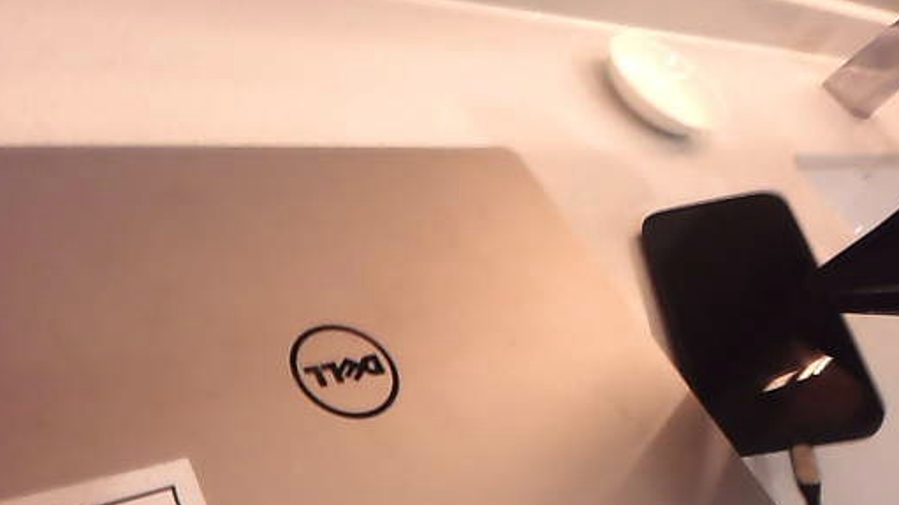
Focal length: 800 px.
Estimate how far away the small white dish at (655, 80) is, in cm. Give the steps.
True span ≈ 9.5 cm
Edge pixels: (609, 49), (717, 126)
Span in the image = √((717 − 609)² + (126 − 49)²) = 133 px
Depth = focal length × true span ÷ span in the image = 800 × 9.5 ÷ 133 = 57.1 cm
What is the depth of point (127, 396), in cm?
23.8
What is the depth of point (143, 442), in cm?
23.2
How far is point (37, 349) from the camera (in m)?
0.235
